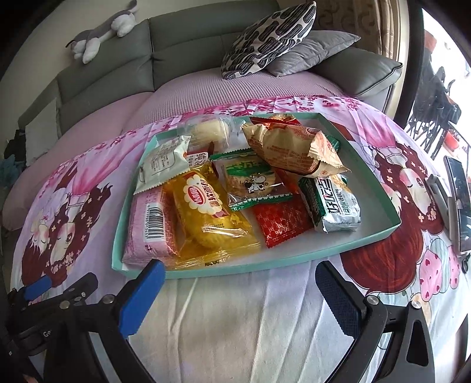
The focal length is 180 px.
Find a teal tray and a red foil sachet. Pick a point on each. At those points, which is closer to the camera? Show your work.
Teal tray: pixel (350, 244), depth ~ 13.3 cm
Red foil sachet: pixel (280, 221), depth ~ 17.0 cm
Depths: 13.3 < 17.0
Closer to the camera: teal tray
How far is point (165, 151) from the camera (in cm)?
17.6
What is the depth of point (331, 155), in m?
0.138
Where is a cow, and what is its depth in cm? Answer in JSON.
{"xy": [250, 180], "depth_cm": 16.9}
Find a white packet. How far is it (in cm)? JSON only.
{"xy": [165, 162], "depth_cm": 16.6}
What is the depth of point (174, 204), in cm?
17.7
